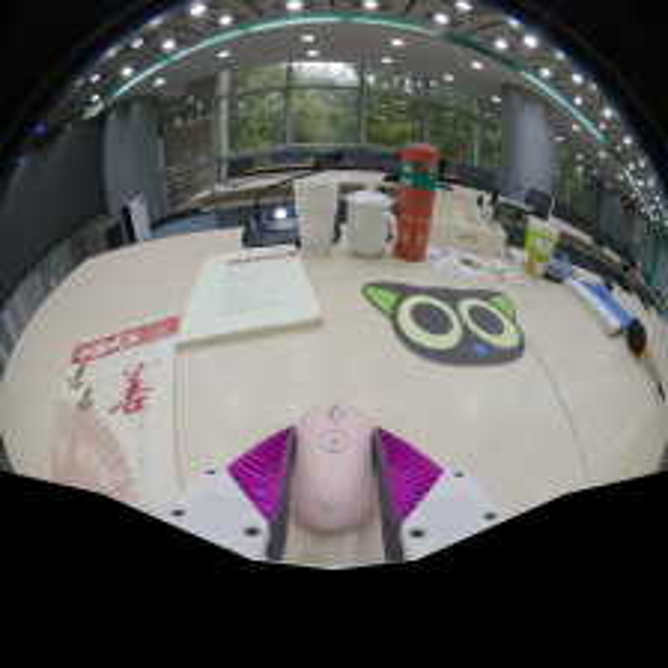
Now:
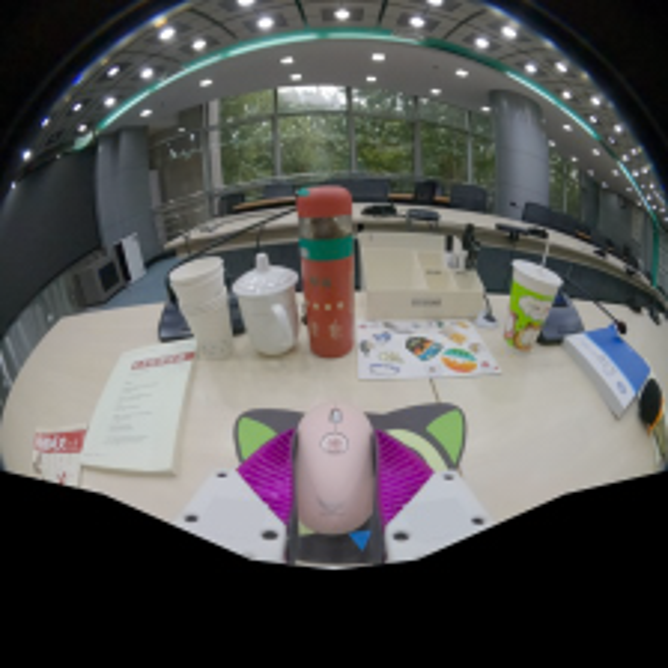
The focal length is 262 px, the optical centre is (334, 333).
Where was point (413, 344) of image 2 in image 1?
[463, 261]
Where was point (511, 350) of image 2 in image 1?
[527, 276]
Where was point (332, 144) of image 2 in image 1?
[337, 118]
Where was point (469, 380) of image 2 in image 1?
[506, 285]
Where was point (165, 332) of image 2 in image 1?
[254, 240]
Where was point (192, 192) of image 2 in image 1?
[198, 158]
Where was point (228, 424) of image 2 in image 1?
[355, 291]
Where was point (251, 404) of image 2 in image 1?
[369, 279]
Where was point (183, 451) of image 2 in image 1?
[320, 310]
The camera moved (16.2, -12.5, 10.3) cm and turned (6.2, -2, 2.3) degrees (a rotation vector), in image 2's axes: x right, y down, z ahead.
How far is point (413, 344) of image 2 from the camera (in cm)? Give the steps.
Match in image 1: (463, 261)
Lens distortion: too large to triangulate
Estimated depth ≈ 38.0 cm
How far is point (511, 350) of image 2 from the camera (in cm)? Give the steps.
Match in image 1: (527, 276)
Lens distortion: too large to triangulate
Estimated depth ≈ 35.5 cm
